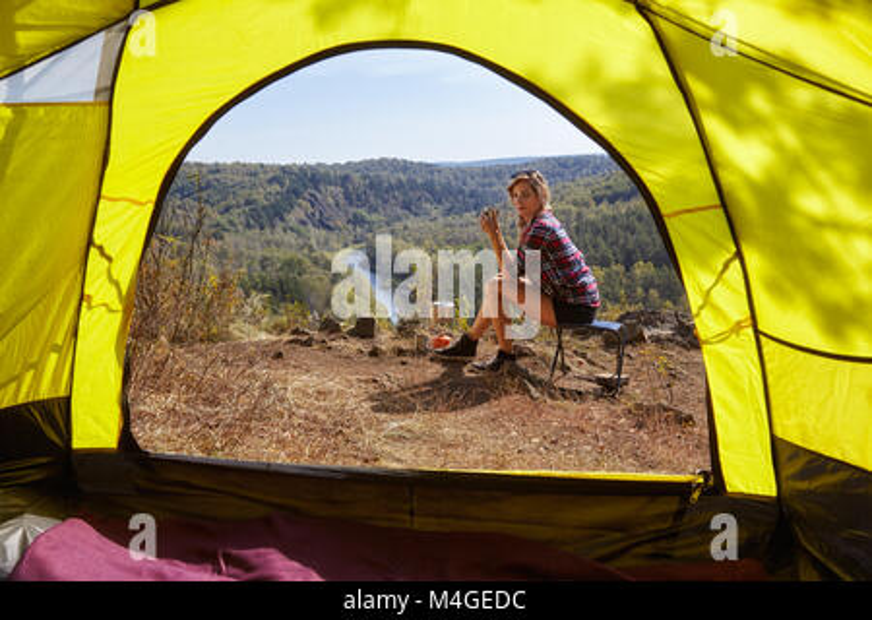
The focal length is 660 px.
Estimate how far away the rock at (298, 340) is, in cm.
529.3
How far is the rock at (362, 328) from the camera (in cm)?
563.7
